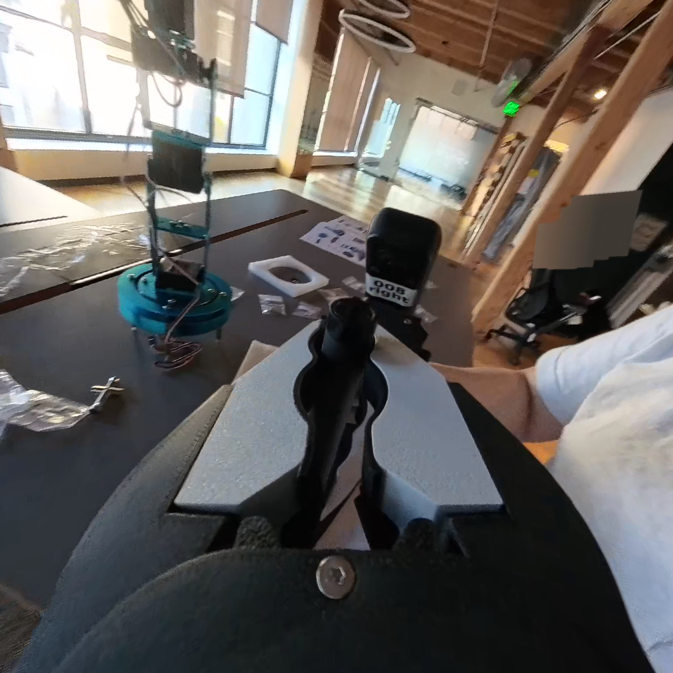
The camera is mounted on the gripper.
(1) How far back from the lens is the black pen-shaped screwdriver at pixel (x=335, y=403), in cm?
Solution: around 11.8 centimeters
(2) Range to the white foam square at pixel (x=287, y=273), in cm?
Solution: around 68.6 centimeters
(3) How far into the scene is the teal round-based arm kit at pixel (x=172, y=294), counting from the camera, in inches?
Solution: around 14.9 inches
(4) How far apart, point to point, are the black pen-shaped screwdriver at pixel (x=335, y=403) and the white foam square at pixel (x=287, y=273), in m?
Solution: around 0.597 meters
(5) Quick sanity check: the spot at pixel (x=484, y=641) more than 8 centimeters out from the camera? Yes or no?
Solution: no
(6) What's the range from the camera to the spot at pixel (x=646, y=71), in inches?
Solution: around 81.5 inches
